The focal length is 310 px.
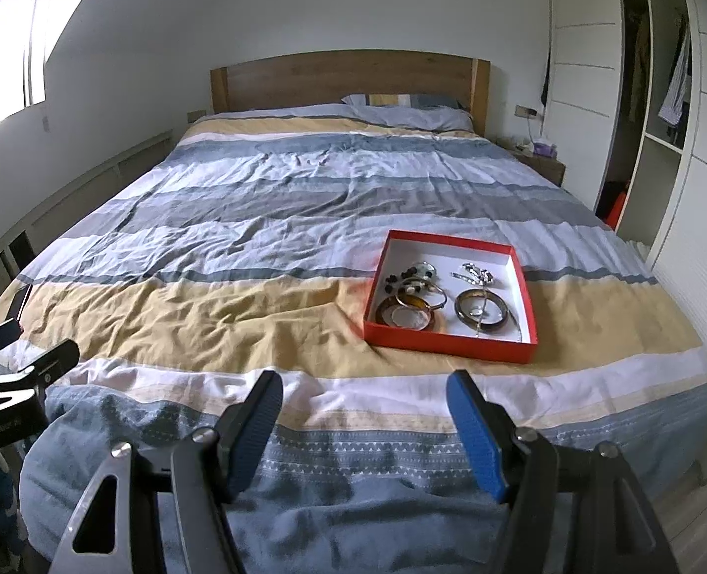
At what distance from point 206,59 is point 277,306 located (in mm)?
2161

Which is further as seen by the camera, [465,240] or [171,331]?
[465,240]

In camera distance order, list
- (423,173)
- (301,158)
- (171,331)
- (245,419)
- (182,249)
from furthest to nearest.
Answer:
(301,158) → (423,173) → (182,249) → (171,331) → (245,419)

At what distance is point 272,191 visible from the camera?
725 mm

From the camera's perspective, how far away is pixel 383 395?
287 mm

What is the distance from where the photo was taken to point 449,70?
1504 mm

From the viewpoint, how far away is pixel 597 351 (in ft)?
0.99

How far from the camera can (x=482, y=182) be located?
0.77 meters

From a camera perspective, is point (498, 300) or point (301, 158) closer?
point (498, 300)

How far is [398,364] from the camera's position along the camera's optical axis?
1.040 ft

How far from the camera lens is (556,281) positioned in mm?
411

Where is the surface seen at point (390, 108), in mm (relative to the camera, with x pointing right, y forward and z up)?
(207, 1534, 1037)

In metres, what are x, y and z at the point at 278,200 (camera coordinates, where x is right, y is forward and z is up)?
(-0.173, 0.672, 0.200)

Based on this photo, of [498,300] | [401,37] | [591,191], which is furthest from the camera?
[401,37]

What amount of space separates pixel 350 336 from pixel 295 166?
0.73m

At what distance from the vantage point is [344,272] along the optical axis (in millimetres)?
450

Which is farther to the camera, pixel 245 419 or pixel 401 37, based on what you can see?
pixel 401 37

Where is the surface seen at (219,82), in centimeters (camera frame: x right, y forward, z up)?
(-93.1, 159.2, 140.2)

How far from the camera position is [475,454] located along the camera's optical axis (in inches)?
3.02

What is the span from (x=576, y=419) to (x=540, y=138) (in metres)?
2.19

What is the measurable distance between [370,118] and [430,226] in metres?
1.25

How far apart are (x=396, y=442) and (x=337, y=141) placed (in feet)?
3.98

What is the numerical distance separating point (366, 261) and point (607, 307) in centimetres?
40.3
